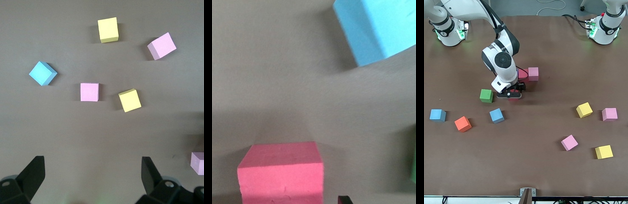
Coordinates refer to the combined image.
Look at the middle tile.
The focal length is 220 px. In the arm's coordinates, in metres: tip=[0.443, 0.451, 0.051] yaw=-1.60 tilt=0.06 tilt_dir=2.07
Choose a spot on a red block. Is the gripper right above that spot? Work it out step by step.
Red block: pixel (282, 194)
Where the gripper would land: (274, 200)
Gap right in the image: about 0.008 m
Gap up in the image: about 0.009 m
Image right, in the arm's axes = (cos(yaw), sin(yaw)) = (cos(-1.60), sin(-1.60)) = (-0.029, -1.000)
Image up, in the arm's axes = (-sin(yaw), cos(yaw)) = (1.000, -0.029)
Move = gap right * image right + gap up * image up = 0.008 * (-0.029, -1.000) + 0.009 * (1.000, -0.029) = (0.009, -0.008) m
Target = tip + move = (0.443, 0.451) + (0.009, -0.008) = (0.452, 0.443) m
Length of the move = sqrt(0.009^2 + (-0.008)^2) = 0.012 m
Lined up (within 0.02 m)? 0.012 < 0.02, so yes
